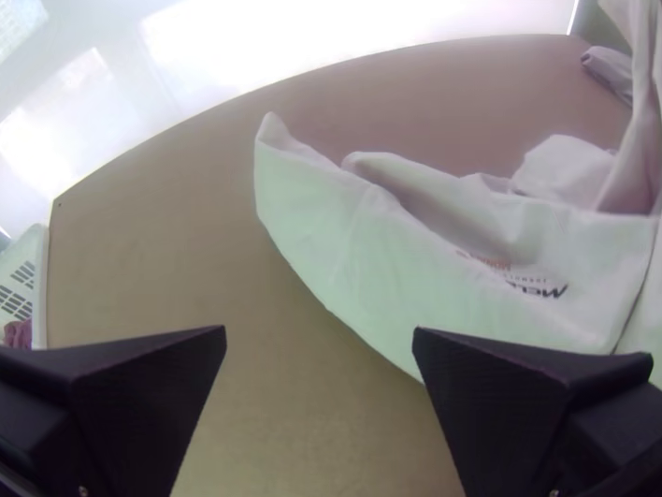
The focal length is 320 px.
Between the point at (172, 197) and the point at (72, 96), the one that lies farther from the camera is the point at (72, 96).
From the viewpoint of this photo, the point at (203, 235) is 31.4 cm away.
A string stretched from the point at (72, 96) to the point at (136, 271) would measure 45.8 cm.
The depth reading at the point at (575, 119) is 34.9 cm.
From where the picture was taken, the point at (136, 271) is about 30.3 cm away.
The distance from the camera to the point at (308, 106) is 39.2 cm.
